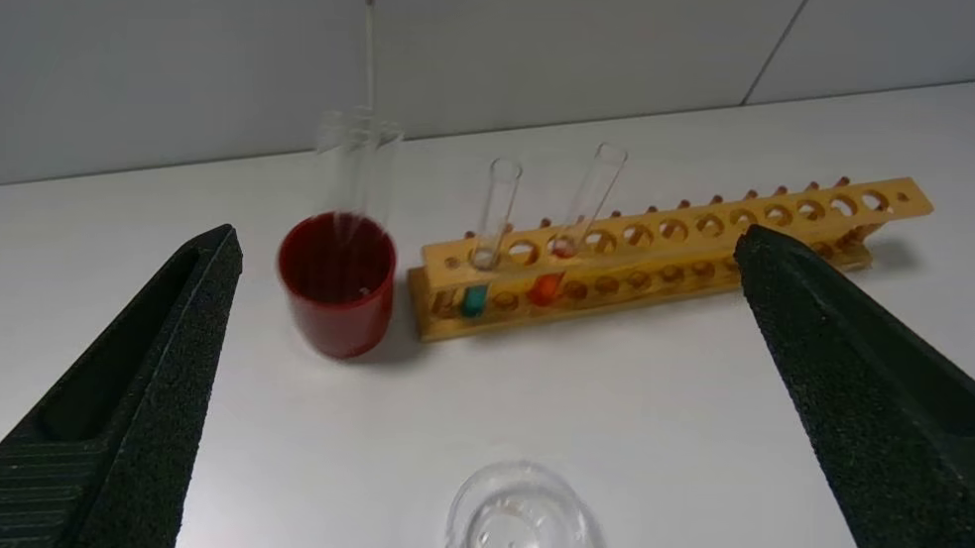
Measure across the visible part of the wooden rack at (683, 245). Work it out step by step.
True size ≈ 42.7 cm
Edges: (412, 294), (932, 206)
Size in the image = sqrt((932 - 412)^2 + (294 - 206)^2) = 527 px
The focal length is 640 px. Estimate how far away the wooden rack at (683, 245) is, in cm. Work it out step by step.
Depth = focal length * true size / size in the image = 640 * 42.7 / 527 = 51.9 cm
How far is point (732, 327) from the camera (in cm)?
54.5
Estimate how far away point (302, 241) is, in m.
0.470
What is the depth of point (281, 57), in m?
0.531
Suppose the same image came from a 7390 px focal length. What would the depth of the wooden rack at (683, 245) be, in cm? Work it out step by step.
Depth = focal length * true size / size in the image = 7390 * 42.7 / 527 = 598.8 cm
